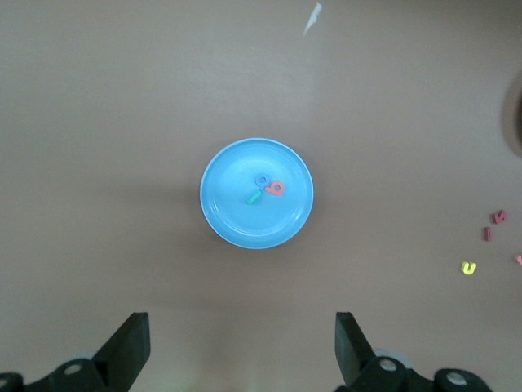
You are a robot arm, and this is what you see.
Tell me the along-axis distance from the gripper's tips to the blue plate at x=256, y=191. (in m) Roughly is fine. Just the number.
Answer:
0.41
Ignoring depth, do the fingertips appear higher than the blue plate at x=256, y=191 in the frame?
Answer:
No.
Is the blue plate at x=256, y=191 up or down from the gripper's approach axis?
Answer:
up
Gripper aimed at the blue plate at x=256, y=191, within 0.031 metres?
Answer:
No.
